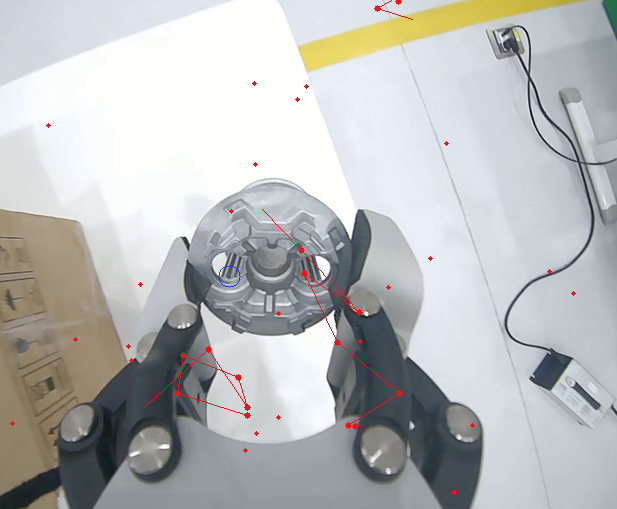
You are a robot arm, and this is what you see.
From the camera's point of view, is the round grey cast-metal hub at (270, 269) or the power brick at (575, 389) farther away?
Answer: The power brick
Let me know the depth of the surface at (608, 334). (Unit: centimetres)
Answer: About 108.3 cm
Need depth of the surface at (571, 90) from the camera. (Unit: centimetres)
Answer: About 107.5 cm
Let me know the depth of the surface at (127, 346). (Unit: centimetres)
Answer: About 36.4 cm
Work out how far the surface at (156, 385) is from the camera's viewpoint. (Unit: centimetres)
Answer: About 7.0 cm
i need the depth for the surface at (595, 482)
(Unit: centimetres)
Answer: About 106.9 cm
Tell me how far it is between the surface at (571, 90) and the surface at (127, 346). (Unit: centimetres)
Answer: About 151.2 cm
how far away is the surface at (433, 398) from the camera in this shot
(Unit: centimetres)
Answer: About 8.1 cm
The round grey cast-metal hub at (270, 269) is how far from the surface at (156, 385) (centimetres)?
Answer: About 5.3 cm
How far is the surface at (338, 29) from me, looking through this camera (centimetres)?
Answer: About 98.3 cm
